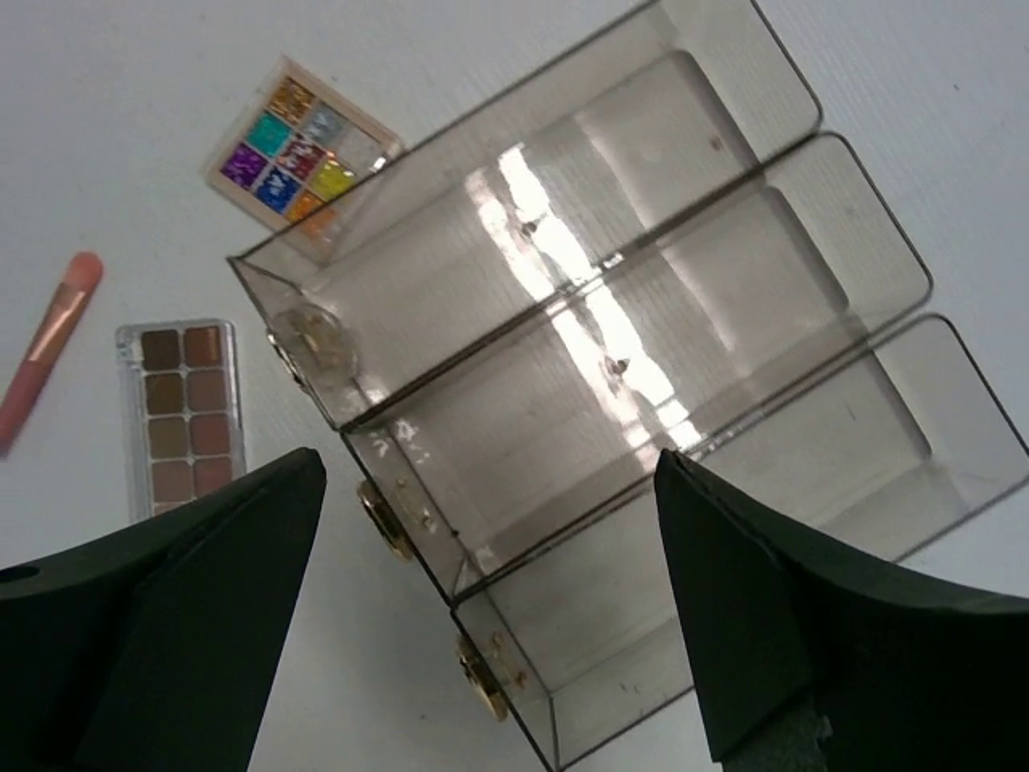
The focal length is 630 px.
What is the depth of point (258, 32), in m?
0.302
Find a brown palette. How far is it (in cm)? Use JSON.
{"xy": [180, 362], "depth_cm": 30.0}
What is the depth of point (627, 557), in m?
0.304
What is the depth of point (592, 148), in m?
0.302
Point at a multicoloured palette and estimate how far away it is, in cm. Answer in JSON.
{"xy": [298, 151], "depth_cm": 29.9}
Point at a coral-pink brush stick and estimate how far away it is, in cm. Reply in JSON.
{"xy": [84, 272], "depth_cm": 30.2}
